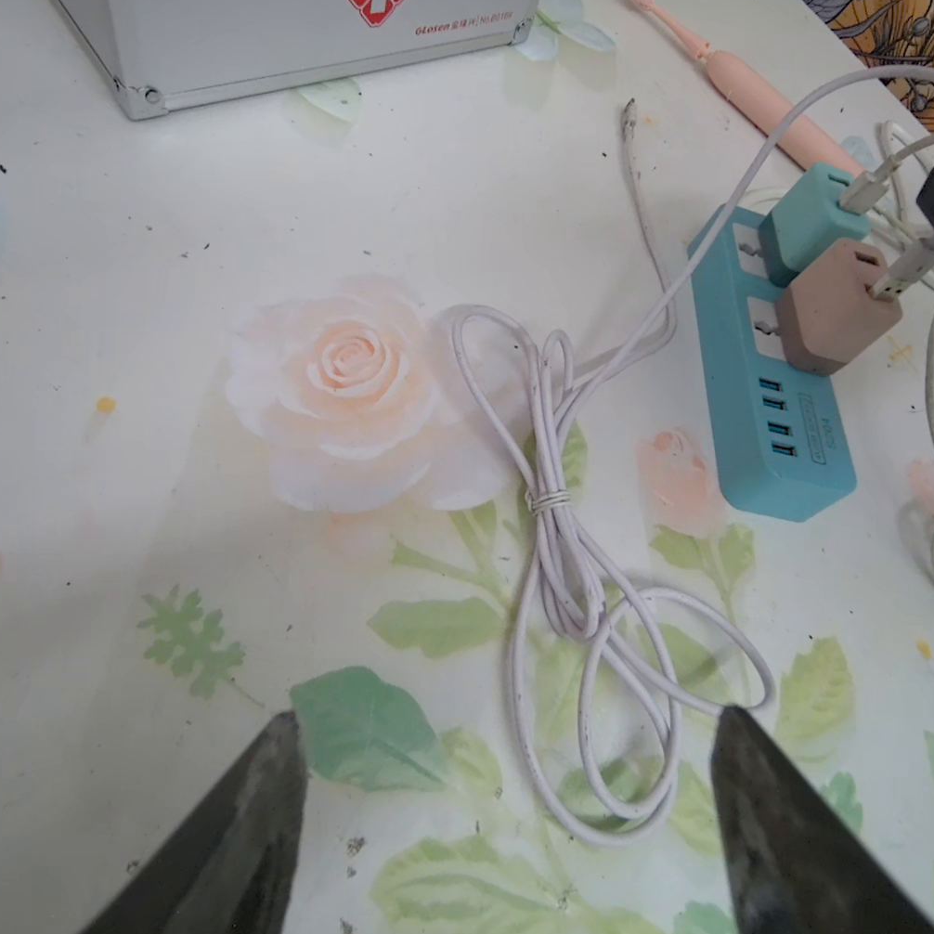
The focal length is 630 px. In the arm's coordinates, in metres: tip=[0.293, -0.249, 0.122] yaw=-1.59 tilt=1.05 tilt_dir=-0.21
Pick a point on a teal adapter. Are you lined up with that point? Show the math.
Teal adapter: at (806, 221)
Going straight down, the gripper lands at: (398, 779)
Error right in the image ≈ 0.171 m
Error up in the image ≈ 0.223 m
Image right, in the arm's axes = (cos(yaw), sin(yaw)) = (cos(-1.59), sin(-1.59)) = (-0.019, -1.000)
Image up, in the arm's axes = (-sin(yaw), cos(yaw)) = (1.000, -0.019)
Move = error right * image right + error up * image up = 0.171 * (-0.019, -1.000) + 0.223 * (1.000, -0.019) = (0.220, -0.175) m
Target = tip + move = (0.293, -0.249) + (0.220, -0.175) = (0.513, -0.424) m
Length of the move = sqrt(0.220^2 + (-0.175)^2) = 0.281 m
Lined up (within 0.02 m)? 0.281 >= 0.02, so no
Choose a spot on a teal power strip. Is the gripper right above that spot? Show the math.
Teal power strip: at (787, 476)
Going straight down, the gripper lands at: (398, 779)
Error right in the image ≈ 0.154 m
Error up in the image ≈ 0.107 m
Image right, in the arm's axes = (cos(yaw), sin(yaw)) = (cos(-1.59), sin(-1.59)) = (-0.019, -1.000)
Image up, in the arm's axes = (-sin(yaw), cos(yaw)) = (1.000, -0.019)
Move = error right * image right + error up * image up = 0.154 * (-0.019, -1.000) + 0.107 * (1.000, -0.019) = (0.104, -0.156) m
Target = tip + move = (0.293, -0.249) + (0.104, -0.156) = (0.397, -0.405) m
Length of the move = sqrt(0.104^2 + (-0.156)^2) = 0.187 m
Lined up (within 0.02 m)? 0.187 >= 0.02, so no
